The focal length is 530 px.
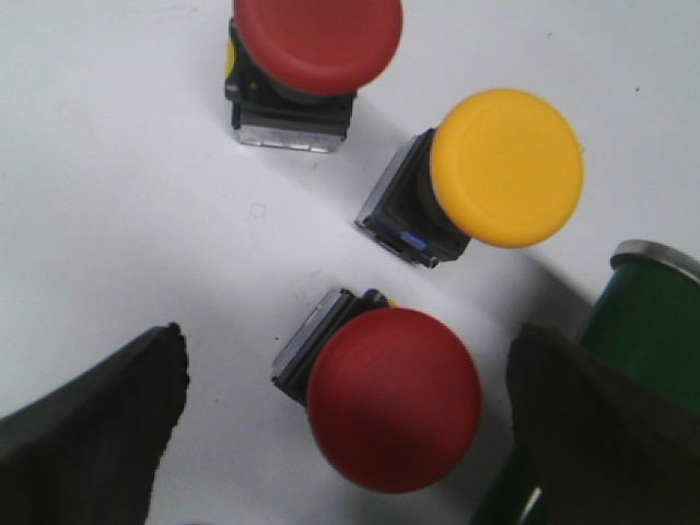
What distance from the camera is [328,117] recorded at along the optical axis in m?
0.16

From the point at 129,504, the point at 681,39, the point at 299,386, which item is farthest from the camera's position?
the point at 681,39

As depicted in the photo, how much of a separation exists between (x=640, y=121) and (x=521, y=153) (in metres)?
0.13

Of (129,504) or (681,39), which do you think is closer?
(129,504)

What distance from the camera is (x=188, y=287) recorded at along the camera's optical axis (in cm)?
17.9

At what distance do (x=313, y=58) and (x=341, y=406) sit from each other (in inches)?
2.93

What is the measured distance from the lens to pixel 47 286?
0.17 meters

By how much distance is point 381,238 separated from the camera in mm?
190

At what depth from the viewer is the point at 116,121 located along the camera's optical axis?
0.585 feet

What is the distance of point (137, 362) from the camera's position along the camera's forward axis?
0.09m

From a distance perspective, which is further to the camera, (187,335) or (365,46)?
(187,335)

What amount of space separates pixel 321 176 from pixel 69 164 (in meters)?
0.08

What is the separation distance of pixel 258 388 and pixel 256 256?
4.5cm

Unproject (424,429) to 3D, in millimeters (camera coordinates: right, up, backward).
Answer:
(16, -41, -114)

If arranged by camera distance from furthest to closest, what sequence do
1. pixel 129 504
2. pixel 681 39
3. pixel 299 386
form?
pixel 681 39
pixel 299 386
pixel 129 504

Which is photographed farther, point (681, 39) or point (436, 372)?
point (681, 39)

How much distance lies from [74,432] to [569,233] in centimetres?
18.9

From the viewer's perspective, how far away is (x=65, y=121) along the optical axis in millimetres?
175

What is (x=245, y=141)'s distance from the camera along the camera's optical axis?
18.4cm

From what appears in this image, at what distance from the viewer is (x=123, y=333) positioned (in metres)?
0.17

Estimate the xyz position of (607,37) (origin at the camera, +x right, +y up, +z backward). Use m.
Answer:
(0.107, 0.083, -0.225)

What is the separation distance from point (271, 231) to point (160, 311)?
0.147 feet

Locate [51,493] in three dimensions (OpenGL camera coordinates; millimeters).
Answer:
(-37, -32, -67)
